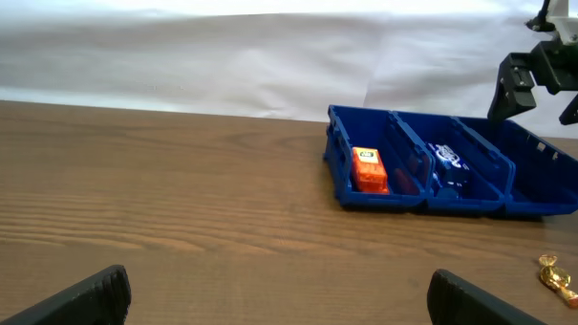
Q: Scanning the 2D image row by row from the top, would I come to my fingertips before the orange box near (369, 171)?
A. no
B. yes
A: A
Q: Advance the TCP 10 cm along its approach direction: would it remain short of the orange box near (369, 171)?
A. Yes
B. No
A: A
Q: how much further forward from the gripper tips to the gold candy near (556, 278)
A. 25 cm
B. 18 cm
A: B
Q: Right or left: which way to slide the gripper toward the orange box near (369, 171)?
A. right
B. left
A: A
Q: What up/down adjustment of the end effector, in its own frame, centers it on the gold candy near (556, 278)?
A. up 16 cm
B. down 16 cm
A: B
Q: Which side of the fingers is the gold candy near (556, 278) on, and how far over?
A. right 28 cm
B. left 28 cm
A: A
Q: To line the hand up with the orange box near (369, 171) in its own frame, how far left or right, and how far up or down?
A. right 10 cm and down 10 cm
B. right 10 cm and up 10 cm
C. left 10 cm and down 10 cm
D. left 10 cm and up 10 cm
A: A
